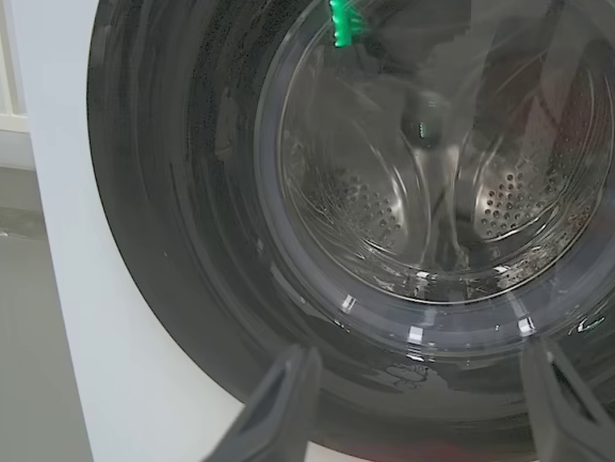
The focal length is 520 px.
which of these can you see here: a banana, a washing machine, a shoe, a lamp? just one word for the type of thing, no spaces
washer

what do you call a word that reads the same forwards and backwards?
a palindrome

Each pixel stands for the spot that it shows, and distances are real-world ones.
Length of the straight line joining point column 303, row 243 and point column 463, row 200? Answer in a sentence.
The straight-line distance between point column 303, row 243 and point column 463, row 200 is 12.6cm.

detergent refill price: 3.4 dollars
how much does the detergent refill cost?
3.4 dollars

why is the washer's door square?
it isn't, the door is round

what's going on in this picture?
a gripper is in front of a white front-loading machine with a dark round door, and a shiny metal drum shows through the glass.

